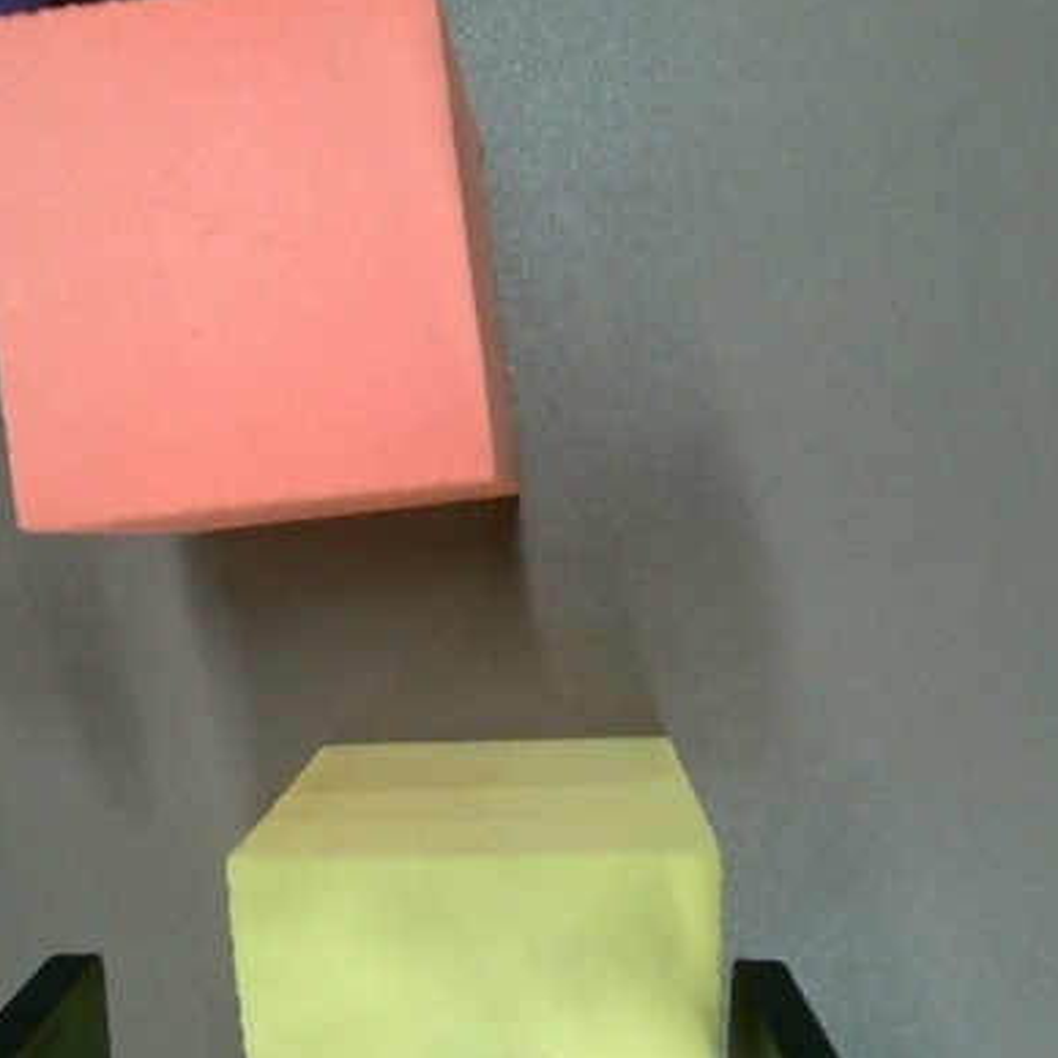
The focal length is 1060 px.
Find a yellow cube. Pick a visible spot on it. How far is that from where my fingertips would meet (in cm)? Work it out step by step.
Where the fingertips would meet: pixel (417, 1019), depth ≈ 16.4 cm
Yellow cube: pixel (479, 922), depth ≈ 13.2 cm
Forward = object depth − fingertip depth = 13.2 − 16.4 = -3.2 cm
Right of the fingertips ≈ 1.0 cm
Down from the fingertips ≈ -2.4 cm
Total distance = √(forward² + right² + down²) = √((-3.2)² + 1.0² + (-2.4)²) = 4.1 cm
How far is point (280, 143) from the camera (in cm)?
12.3
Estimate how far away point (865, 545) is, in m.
0.18
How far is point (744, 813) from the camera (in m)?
0.19
